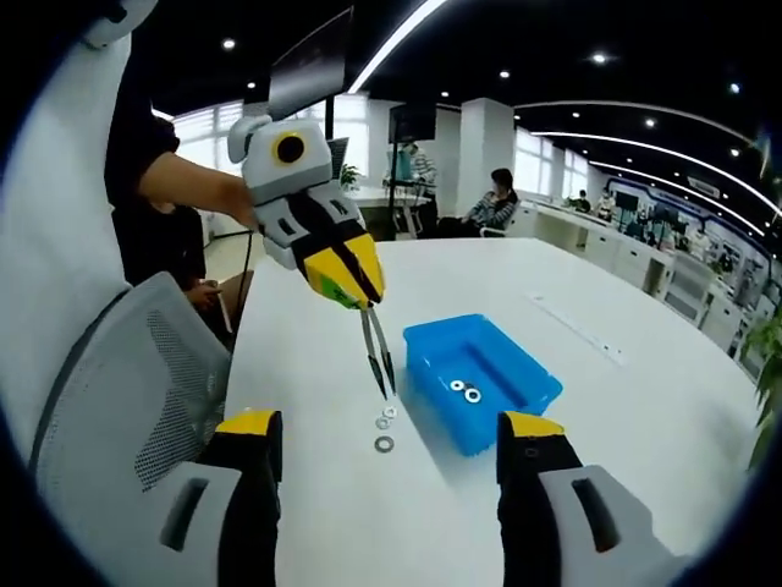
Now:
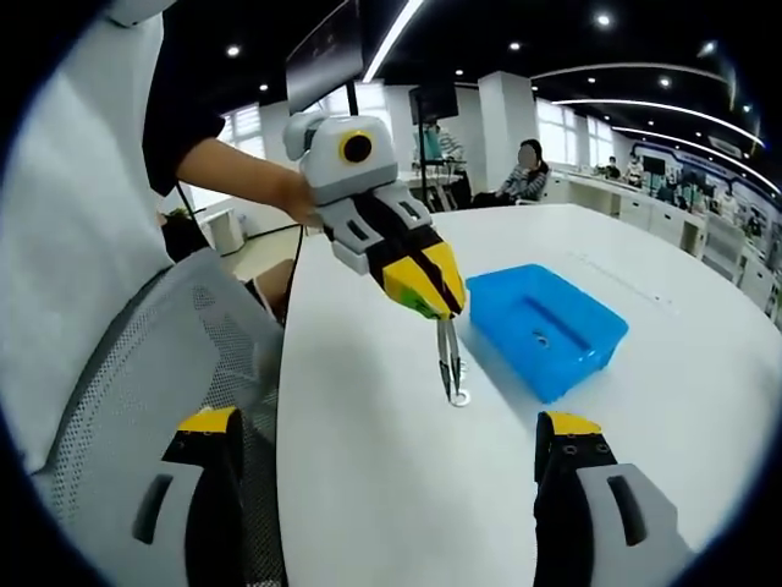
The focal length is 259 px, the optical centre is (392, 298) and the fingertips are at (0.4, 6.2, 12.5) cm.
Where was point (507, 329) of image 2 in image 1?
[441, 379]
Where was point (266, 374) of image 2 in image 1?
[214, 399]
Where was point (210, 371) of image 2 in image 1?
[163, 397]
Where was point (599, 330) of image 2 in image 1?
[533, 387]
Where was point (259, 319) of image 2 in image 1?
[209, 345]
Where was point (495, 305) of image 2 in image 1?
[433, 352]
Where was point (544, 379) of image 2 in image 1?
[469, 434]
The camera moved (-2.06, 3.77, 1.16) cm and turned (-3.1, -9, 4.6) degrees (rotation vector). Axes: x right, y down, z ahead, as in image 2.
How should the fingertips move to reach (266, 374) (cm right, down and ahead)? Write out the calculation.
Match in image 1: (214, 399)
Lens distortion: too large to triangulate
Estimated depth ≈ 29.1 cm
Right of the camera ≈ -15.9 cm
Down from the camera ≈ 9.6 cm
From the fingertips = (right, down, depth) - fingertips = (-15.9, 9.6, 29.1) - (0.4, 6.2, 12.5) = (-16.3, 3.4, 16.6) cm
Between the fingers? no
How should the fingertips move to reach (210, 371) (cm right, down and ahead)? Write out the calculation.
Match in image 1: (163, 397)
Lens distortion: too large to triangulate
Estimated depth ≈ 21.2 cm
Right of the camera ≈ -18.8 cm
Down from the camera ≈ 7.5 cm
From the fingertips = (right, down, depth) - fingertips = (-18.8, 7.5, 21.2) - (0.4, 6.2, 12.5) = (-19.2, 1.3, 8.7) cm
Between the fingers? no
